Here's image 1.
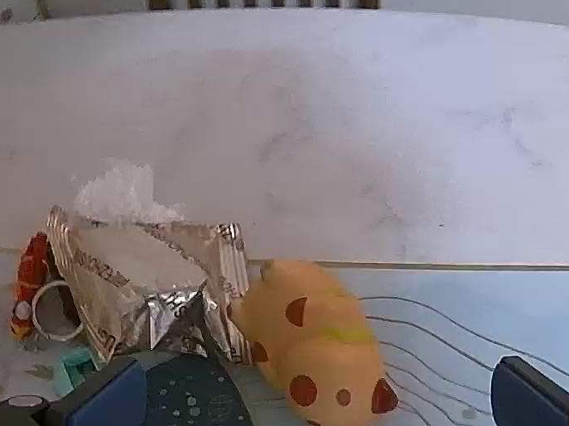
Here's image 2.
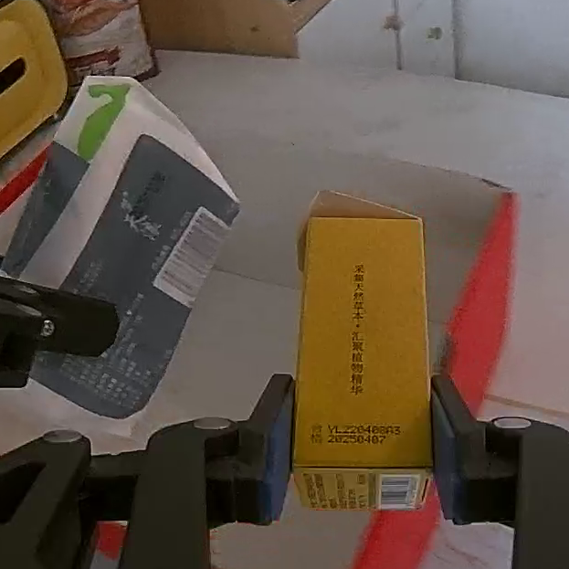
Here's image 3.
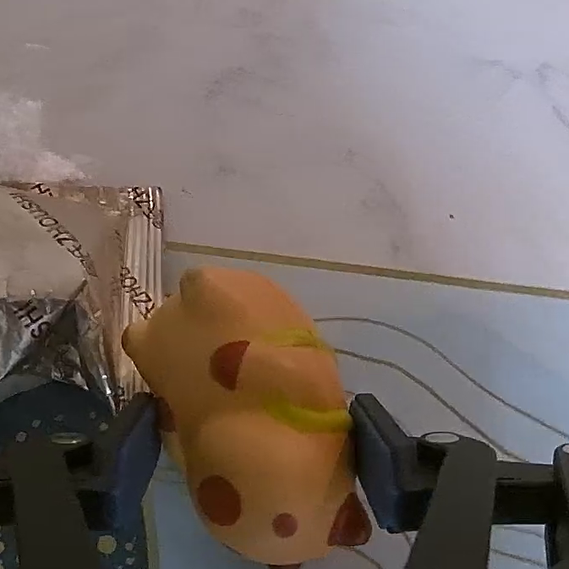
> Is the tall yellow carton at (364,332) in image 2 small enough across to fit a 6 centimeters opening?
yes
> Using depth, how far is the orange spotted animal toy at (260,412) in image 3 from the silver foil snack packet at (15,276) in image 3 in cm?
7.9 centimeters
